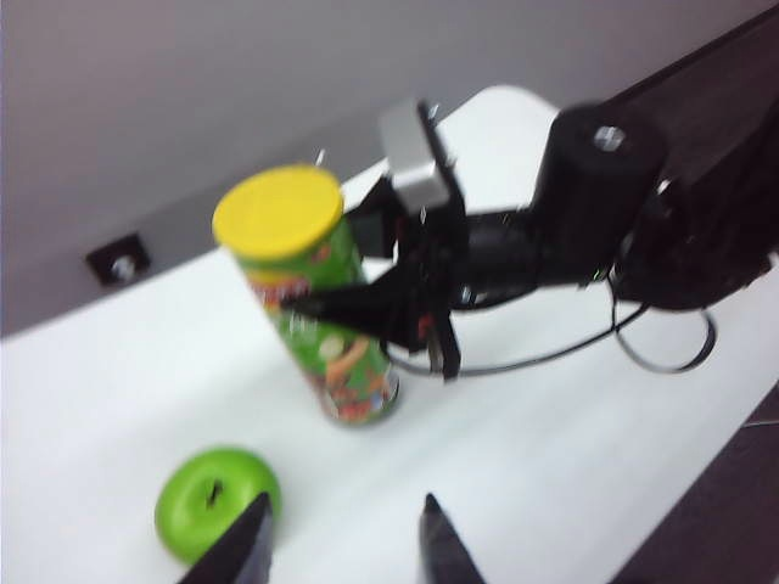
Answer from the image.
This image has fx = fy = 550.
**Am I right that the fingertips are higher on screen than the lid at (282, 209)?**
No.

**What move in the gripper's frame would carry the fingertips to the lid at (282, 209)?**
The TCP reaches the lid at (282, 209) after a tool-frame translation of 2.1 in left, 0.9 in down and 8.3 in forward.

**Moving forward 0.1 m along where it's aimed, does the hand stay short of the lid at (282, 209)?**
Yes

